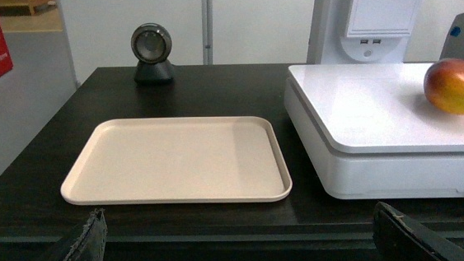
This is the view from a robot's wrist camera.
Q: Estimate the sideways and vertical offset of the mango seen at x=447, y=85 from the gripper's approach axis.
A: right by 27.9 cm, down by 7.3 cm
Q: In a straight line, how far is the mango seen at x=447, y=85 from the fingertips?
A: 41.2 cm
